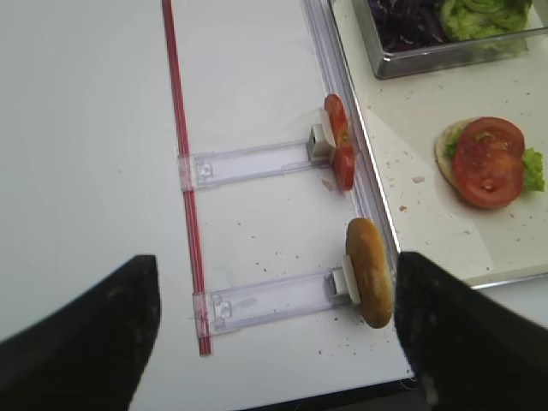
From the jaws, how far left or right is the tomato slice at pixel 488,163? right by 20.0 cm
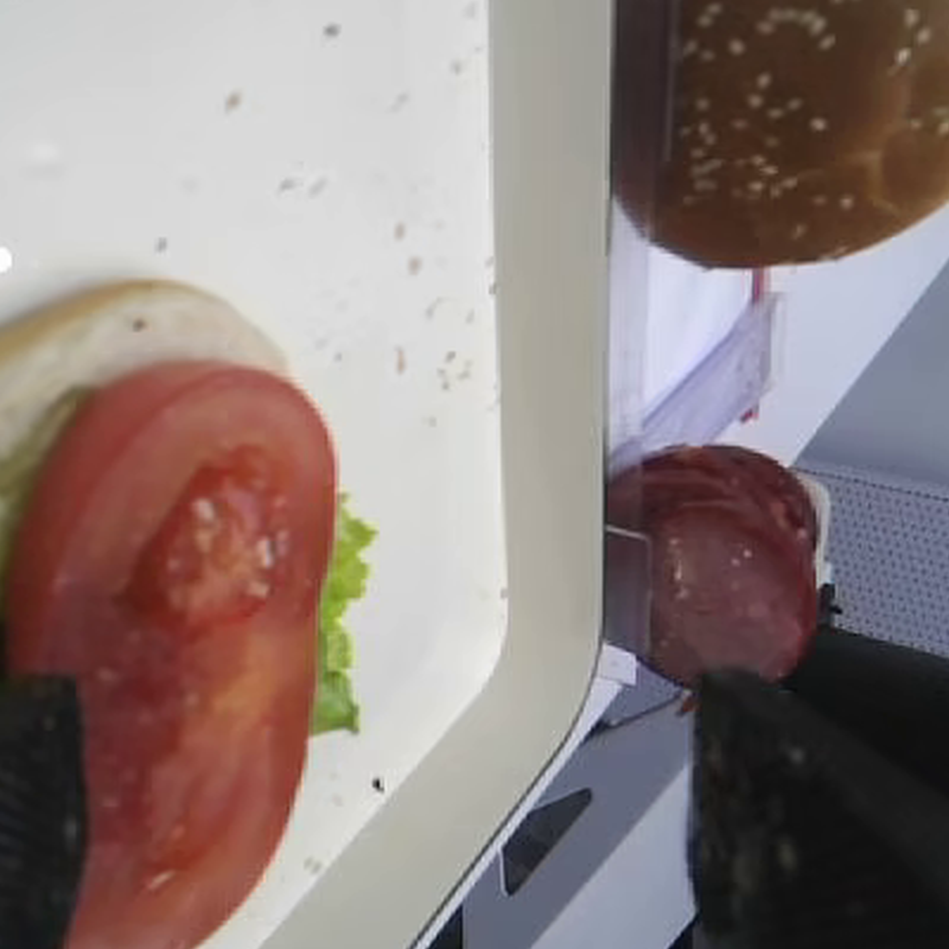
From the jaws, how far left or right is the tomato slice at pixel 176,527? left by 2.8 cm
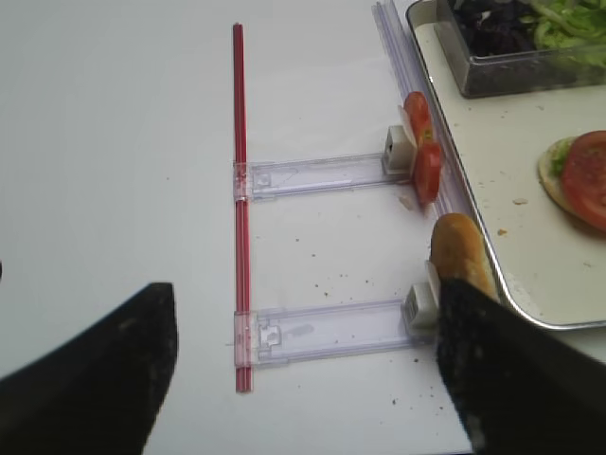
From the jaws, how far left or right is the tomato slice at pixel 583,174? right by 21.4 cm
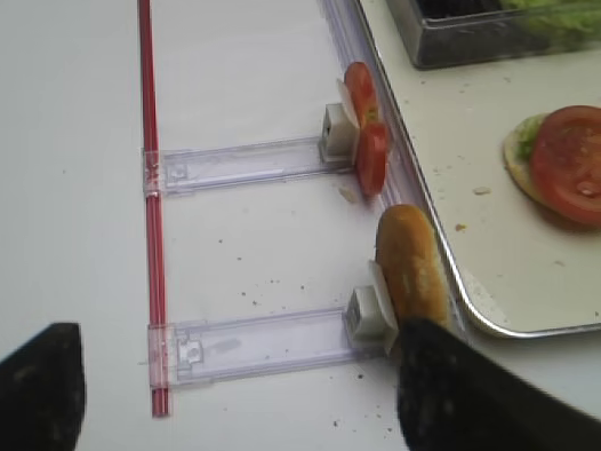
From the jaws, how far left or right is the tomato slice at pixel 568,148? right by 21.6 cm
